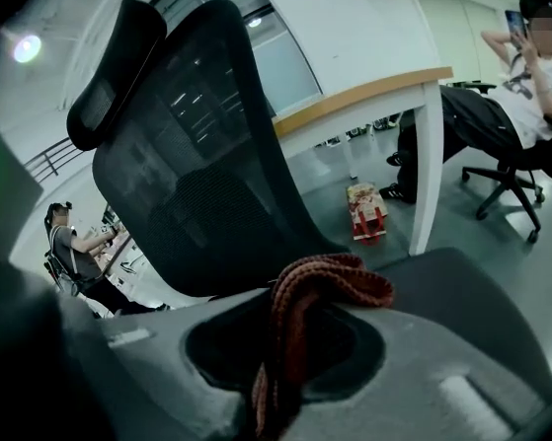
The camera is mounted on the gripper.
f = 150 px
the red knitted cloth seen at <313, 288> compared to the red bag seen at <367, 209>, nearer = red knitted cloth
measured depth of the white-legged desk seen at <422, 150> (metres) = 0.259
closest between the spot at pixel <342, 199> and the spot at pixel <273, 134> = spot at pixel <273, 134>
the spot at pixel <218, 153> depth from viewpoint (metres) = 0.202
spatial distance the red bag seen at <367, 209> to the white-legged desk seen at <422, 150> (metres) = 0.517
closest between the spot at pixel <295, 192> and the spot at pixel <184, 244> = spot at pixel <295, 192>
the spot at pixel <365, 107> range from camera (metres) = 0.180
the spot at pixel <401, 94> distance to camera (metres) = 0.154
